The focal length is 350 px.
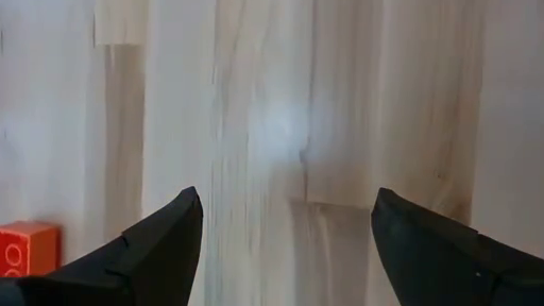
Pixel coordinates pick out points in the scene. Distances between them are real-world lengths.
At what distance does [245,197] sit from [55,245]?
13.8 cm

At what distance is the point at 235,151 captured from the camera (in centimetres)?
18.7

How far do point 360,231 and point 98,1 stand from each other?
0.204 metres

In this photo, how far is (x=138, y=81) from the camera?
0.201 meters

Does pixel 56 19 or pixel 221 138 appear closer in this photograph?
pixel 221 138

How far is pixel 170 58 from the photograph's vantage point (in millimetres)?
195

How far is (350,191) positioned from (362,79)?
0.182 ft

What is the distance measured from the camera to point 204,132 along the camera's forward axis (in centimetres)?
19.1

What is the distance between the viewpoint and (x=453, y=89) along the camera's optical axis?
15.9 centimetres

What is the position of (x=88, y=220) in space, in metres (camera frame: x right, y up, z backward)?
(-0.118, -0.043, -0.214)

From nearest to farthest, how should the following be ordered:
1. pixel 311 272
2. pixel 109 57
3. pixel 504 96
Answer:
pixel 504 96, pixel 311 272, pixel 109 57

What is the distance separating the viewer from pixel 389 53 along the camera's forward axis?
16.5cm

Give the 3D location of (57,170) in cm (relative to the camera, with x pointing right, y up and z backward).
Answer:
(-14.2, -1.2, -21.9)

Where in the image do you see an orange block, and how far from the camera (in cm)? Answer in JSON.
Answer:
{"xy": [26, 249], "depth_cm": 20.1}

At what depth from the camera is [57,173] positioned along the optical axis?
219 mm

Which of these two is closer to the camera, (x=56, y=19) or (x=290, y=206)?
(x=290, y=206)

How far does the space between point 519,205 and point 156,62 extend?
195 mm

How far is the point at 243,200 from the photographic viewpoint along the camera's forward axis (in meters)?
0.187
